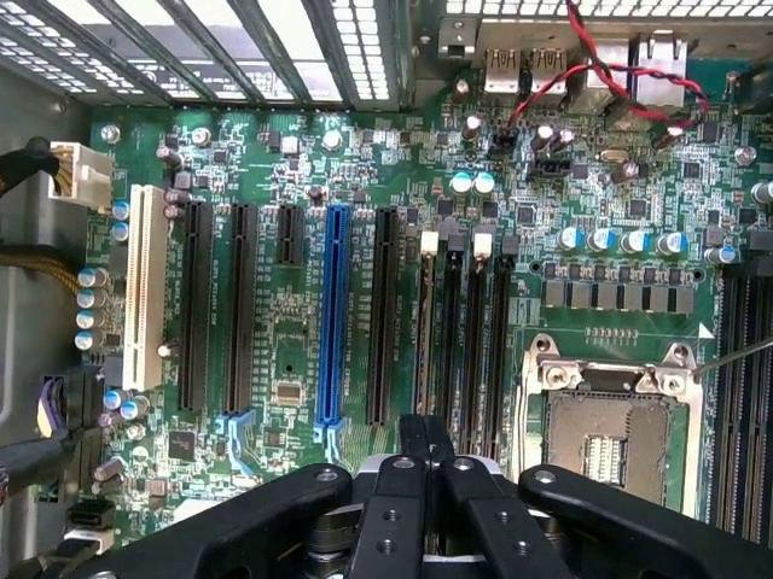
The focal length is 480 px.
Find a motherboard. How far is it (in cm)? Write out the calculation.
Pixel: (307, 278)
Edges: (79, 317), (722, 289)
Span in pixels = √((722 − 79)² + (317 − 289)²) = 644 px
Physical span ≈ 27.2 cm
Depth = focal length × physical span / span in pixels = 480 × 27.2 / 644 = 20.3 cm
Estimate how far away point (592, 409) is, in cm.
19.7
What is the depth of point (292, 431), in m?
0.208
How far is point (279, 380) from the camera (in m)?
0.208
